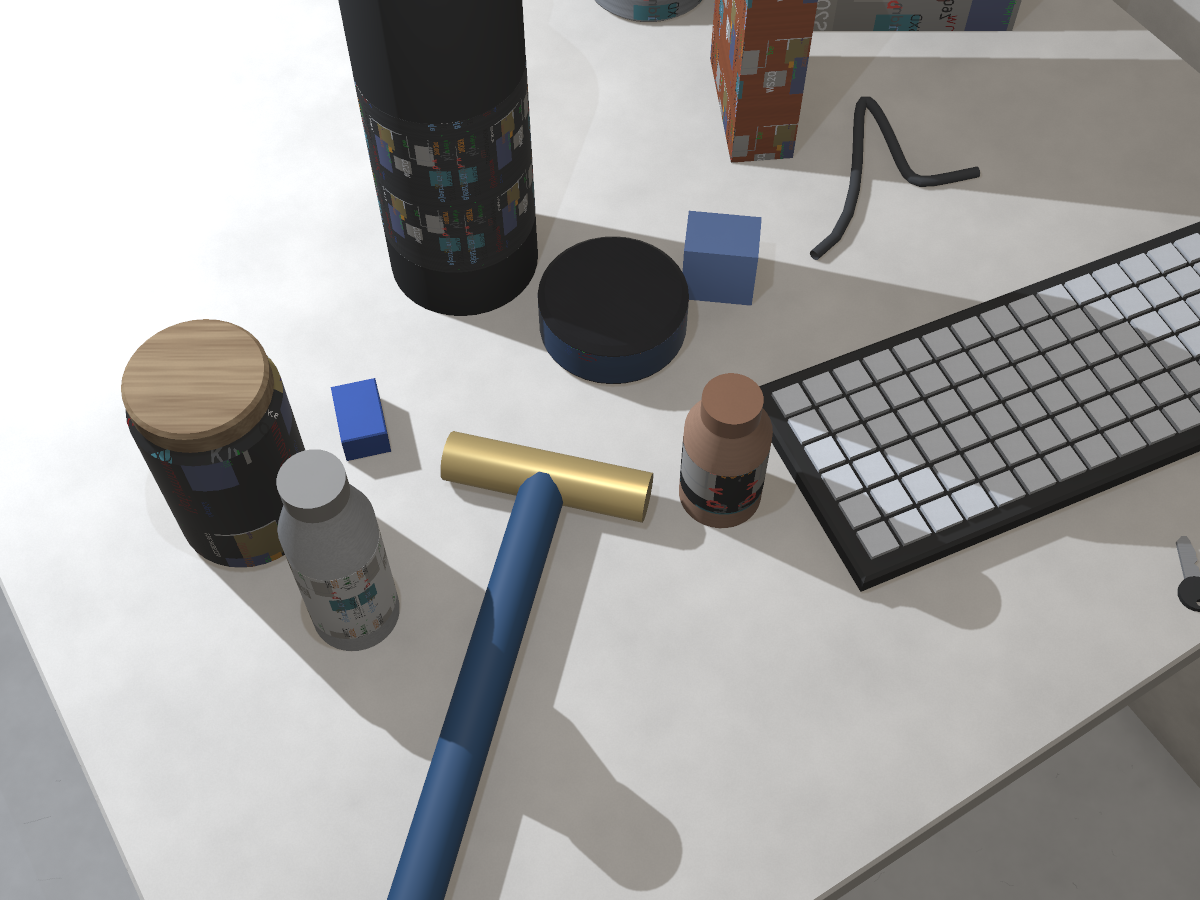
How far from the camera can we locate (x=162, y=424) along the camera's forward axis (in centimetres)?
64.4

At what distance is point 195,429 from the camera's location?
0.642 m

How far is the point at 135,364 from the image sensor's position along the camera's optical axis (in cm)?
66.1

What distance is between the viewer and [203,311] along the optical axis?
837 mm

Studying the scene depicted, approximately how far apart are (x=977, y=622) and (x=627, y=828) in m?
0.209

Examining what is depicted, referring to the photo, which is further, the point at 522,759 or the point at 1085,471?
the point at 1085,471

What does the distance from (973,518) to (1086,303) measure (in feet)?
0.538

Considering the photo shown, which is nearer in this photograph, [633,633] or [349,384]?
[633,633]

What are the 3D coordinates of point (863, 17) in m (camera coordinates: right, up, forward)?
(0.175, 0.287, 0.949)

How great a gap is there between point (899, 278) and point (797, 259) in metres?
0.061

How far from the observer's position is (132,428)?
664 mm

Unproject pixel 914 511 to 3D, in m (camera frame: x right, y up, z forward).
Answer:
(0.164, -0.032, 0.745)

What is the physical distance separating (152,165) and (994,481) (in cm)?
54.5

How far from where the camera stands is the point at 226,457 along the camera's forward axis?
0.657 meters

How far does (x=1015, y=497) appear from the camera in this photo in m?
0.749

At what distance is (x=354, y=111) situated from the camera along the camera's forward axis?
922 mm

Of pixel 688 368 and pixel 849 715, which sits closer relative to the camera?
pixel 849 715
